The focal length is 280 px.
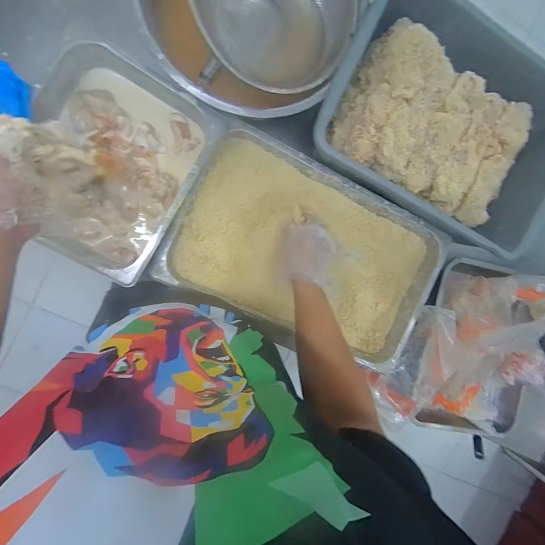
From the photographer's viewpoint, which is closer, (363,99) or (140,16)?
(140,16)

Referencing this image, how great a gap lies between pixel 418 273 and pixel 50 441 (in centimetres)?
64.4

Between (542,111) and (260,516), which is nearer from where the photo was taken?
(260,516)

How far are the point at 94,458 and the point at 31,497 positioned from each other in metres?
0.029

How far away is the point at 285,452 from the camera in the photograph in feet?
0.643

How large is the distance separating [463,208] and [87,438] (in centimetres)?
64.3

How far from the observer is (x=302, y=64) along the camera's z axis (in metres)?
0.532

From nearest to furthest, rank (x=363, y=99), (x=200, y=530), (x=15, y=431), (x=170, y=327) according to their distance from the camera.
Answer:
(x=200, y=530), (x=15, y=431), (x=170, y=327), (x=363, y=99)

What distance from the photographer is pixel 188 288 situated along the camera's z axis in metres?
0.517

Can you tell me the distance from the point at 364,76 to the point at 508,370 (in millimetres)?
699

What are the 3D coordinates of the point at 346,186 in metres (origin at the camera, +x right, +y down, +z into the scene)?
(0.145, -0.170, 0.559)

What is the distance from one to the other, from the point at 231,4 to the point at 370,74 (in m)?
0.266

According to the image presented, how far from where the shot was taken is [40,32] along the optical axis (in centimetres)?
52.1

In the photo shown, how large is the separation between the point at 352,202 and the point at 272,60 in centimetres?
30.9

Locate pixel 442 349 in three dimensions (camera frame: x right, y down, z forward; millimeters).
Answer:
(354, 161, 590)

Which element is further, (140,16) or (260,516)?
(140,16)

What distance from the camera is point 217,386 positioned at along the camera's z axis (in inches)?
10.45

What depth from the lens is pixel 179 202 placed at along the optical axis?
46.9cm

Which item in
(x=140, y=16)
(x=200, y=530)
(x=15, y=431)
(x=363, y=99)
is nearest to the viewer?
(x=200, y=530)

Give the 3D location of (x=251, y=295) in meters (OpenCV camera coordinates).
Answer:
(-0.044, 0.047, 0.578)

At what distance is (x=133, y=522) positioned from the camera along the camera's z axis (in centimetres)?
14.5

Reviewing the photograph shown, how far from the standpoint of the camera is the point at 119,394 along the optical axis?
216mm

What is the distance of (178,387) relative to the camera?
0.247 metres
